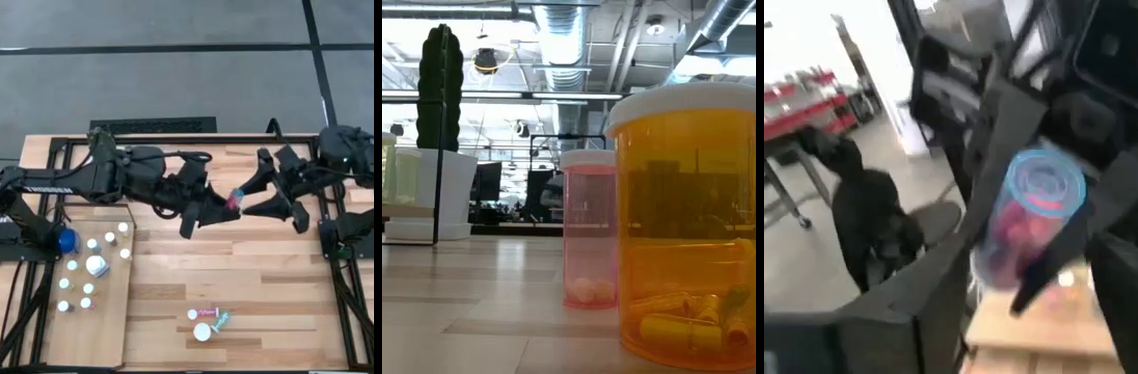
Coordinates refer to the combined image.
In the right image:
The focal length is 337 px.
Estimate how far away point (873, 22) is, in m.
3.939
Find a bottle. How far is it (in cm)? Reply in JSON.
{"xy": [1026, 212], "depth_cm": 8.7}
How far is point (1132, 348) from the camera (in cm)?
8.0
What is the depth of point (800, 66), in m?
4.534
